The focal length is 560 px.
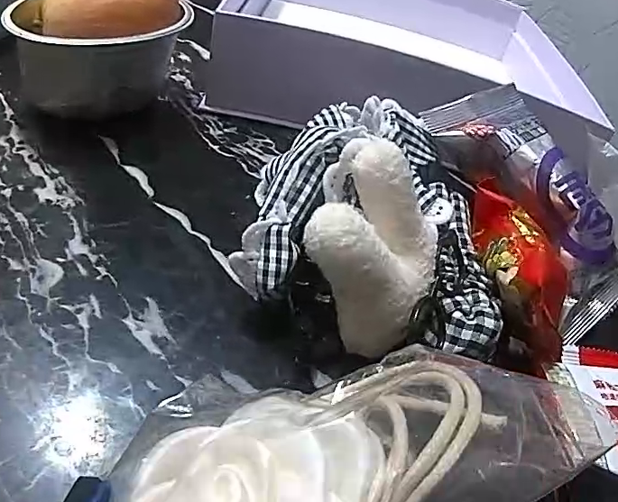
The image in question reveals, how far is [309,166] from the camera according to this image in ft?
0.60

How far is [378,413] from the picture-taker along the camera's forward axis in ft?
0.33

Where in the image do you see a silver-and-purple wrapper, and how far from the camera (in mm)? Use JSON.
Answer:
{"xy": [574, 191], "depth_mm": 214}

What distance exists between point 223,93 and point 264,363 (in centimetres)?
16.0

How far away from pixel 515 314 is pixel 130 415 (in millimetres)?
140

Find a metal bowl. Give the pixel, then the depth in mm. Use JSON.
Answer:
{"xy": [96, 65], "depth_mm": 229}

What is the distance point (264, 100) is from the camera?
0.28 meters

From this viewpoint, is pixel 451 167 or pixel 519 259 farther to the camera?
pixel 451 167

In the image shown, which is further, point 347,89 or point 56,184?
point 347,89

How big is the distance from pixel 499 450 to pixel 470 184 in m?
0.16

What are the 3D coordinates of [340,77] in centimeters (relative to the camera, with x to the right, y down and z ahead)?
(1.7, -8.8, 27.0)

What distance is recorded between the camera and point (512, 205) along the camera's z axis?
0.712ft

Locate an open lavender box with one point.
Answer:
[393, 38]

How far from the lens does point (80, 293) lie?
18.6 cm

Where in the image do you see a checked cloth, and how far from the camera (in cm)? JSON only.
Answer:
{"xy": [302, 171], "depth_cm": 18.3}

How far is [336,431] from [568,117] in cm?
24.2

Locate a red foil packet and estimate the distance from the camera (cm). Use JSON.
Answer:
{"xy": [515, 254], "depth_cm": 20.1}

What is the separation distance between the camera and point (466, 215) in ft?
0.70

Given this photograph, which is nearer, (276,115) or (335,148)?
(335,148)

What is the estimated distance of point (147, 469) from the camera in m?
0.10

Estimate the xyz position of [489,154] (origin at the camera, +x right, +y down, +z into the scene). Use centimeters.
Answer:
(7.8, -4.3, 22.8)

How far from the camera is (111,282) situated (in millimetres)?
192
